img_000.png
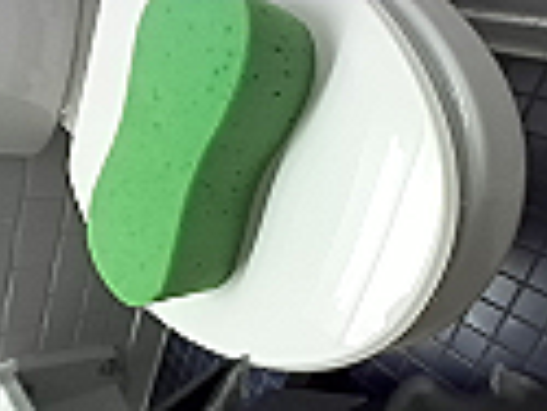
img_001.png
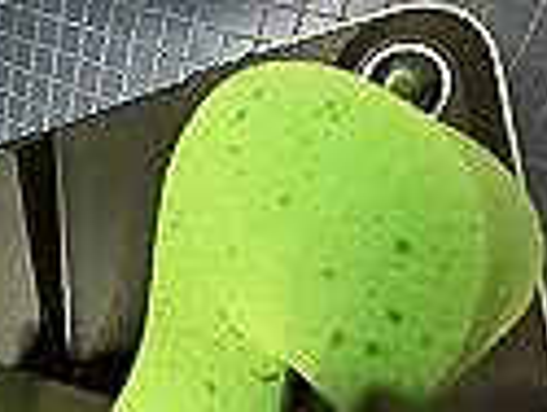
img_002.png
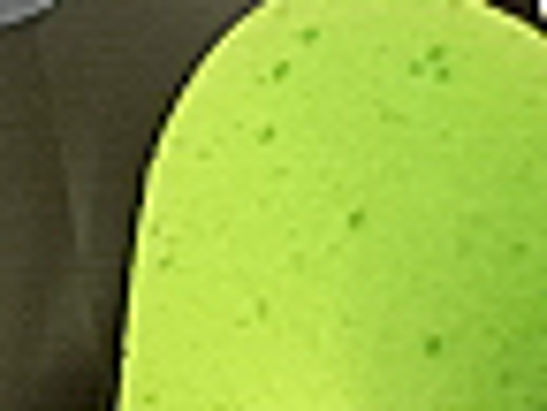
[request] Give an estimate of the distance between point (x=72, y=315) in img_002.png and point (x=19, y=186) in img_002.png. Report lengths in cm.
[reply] ~8.4 centimeters
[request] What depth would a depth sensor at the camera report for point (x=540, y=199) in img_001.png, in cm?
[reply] ~47.4 centimeters
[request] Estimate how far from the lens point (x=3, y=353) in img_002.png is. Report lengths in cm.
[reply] ~38.7 centimeters
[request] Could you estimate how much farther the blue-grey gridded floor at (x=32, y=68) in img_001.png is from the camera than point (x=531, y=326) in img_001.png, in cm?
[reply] ~47.4 centimeters
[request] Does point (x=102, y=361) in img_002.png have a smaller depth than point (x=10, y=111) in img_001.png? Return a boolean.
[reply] true
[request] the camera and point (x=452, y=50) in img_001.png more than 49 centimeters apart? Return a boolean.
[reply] false
